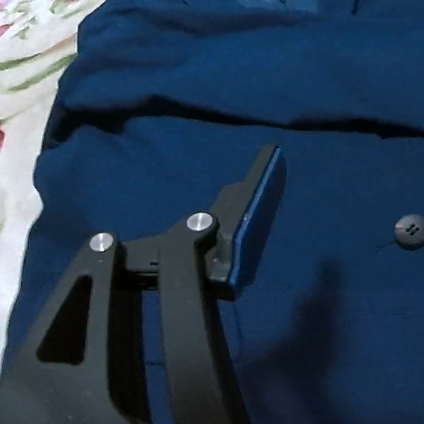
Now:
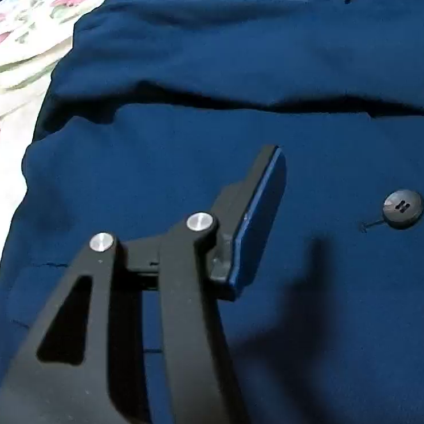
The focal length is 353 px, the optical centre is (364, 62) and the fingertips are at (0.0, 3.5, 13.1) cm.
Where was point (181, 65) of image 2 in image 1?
[191, 76]
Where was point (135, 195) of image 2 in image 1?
[153, 212]
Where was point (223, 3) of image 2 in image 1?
[230, 11]
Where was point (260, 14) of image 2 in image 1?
[268, 23]
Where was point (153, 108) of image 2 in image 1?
[166, 122]
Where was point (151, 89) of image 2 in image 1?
[163, 102]
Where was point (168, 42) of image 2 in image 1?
[177, 50]
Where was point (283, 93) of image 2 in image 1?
[294, 110]
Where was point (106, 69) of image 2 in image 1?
[115, 78]
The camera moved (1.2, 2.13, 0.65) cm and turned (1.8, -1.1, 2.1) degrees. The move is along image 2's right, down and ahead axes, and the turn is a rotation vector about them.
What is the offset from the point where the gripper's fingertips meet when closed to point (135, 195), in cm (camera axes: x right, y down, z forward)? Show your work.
In image 1: (153, 212)
Lens distortion: too large to triangulate
Estimated depth: about 15.3 cm
Right of the camera: about -12.5 cm
Down from the camera: about 7.3 cm
Offset = (right, down, depth) - fingertips = (-12.5, 7.3, 15.3) - (0.0, 3.5, 13.1) = (-12.5, 3.8, 2.2) cm
Would the fingertips close on that exact spot? no
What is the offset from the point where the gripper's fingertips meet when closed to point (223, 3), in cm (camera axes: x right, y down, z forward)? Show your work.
In image 1: (230, 11)
Lens distortion: large, but it mostly cancels out here
With the camera's turn undone = (230, 11) rotated by (-1.8, 1.1, -2.1) degrees = (237, 27)
Parallax in y = 27 - 3 = 24 px
Pixels from centre = 27 - 62 = -35 px
Depth = (focal length * move down - pixels from centre * move ahead) / parallax = (353 * 2.13 - (-35) * 0.65) / 24 = (751.89 - (-22.75)) / 24 = 774.64 / 24 = 32.3 cm
Right of the camera: about -13.8 cm
Down from the camera: about -5.7 cm
Offset = (right, down, depth) - fingertips = (-13.8, -5.7, 32.3) - (0.0, 3.5, 13.1) = (-13.8, -9.2, 19.2) cm
Would the fingertips close on that exact spot? no
